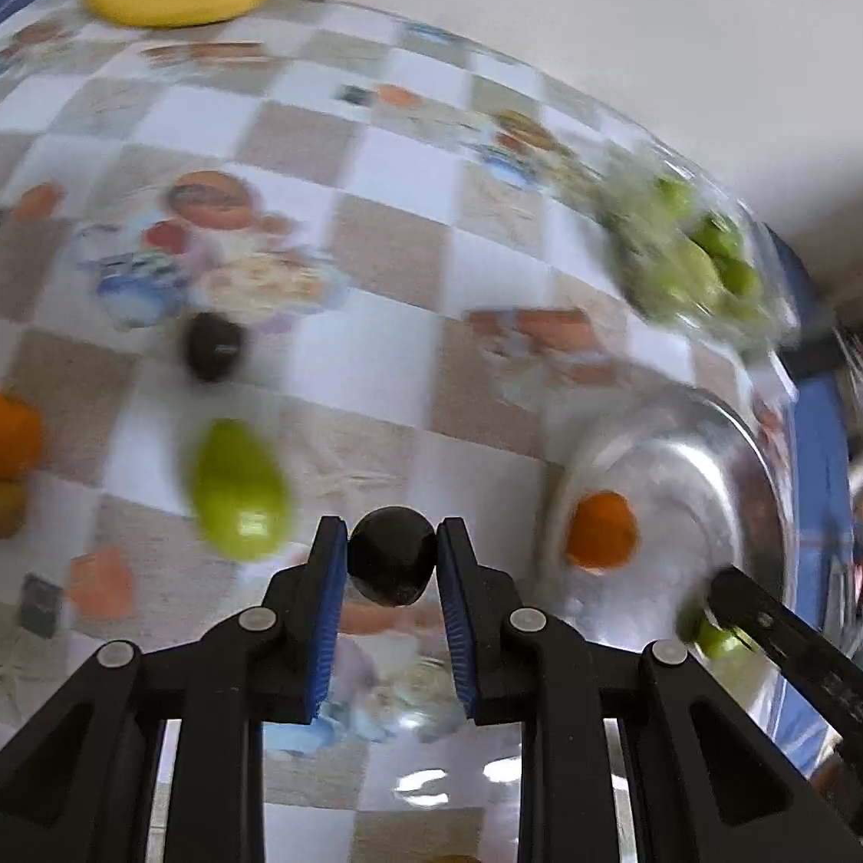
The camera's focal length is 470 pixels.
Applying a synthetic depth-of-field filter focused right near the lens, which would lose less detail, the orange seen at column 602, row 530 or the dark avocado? the dark avocado
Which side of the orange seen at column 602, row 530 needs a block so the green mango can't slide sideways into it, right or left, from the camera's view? left
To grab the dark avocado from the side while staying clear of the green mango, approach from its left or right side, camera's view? right
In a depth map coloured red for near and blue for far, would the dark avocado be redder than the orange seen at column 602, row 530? yes
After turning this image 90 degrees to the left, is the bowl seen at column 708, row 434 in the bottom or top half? top
